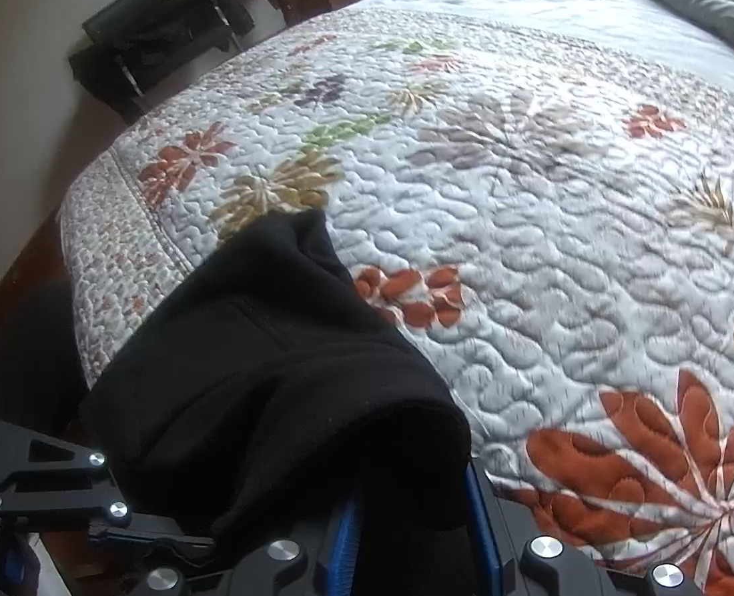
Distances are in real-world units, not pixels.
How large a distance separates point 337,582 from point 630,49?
713 mm

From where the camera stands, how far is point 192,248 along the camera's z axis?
1.223ft

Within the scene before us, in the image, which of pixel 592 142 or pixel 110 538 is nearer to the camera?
pixel 110 538

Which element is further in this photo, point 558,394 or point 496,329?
point 496,329

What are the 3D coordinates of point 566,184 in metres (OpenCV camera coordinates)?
(0.146, -0.091, 0.275)

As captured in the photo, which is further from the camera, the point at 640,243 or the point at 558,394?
the point at 640,243

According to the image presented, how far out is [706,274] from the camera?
19.5 centimetres

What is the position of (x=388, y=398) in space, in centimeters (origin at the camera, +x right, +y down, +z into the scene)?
(0.5, 2.5, 9.9)

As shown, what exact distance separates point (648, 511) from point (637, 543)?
0.016m

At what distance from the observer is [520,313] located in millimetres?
223

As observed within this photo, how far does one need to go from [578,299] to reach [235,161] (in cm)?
38.9

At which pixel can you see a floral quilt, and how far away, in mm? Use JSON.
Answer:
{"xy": [614, 233], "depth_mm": 235}

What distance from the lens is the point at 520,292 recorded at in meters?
0.230

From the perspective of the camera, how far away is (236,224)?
36.5 cm

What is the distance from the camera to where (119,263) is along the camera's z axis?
1.341 feet

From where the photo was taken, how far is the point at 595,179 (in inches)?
10.64

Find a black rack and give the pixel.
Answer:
(160,47)

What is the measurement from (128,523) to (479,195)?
0.959ft

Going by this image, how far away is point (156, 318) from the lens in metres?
0.257
